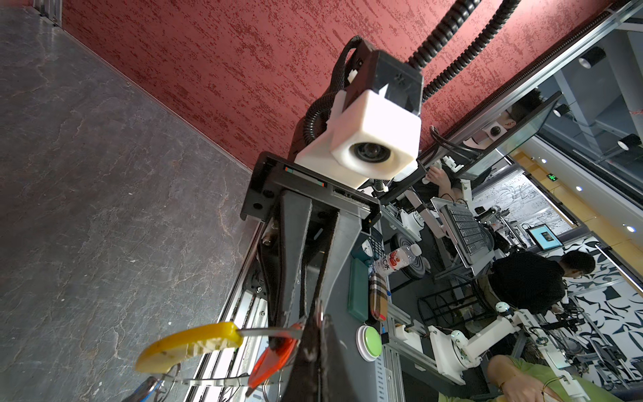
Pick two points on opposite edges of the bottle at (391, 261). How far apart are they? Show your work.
True span: about 17.9 cm
Endpoints: (375, 270), (420, 248)
Span in pixels = sqrt((420 - 375)^2 + (270 - 248)^2) = 50 px
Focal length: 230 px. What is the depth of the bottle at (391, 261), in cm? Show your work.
Depth = focal length * true span / span in pixels = 230 * 17.9 / 50 = 82.3 cm
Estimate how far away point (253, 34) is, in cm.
58.0
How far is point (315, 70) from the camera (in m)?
0.61
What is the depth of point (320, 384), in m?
0.06
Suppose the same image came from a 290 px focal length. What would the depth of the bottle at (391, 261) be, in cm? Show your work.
Depth = focal length * true span / span in pixels = 290 * 17.9 / 50 = 103.8 cm
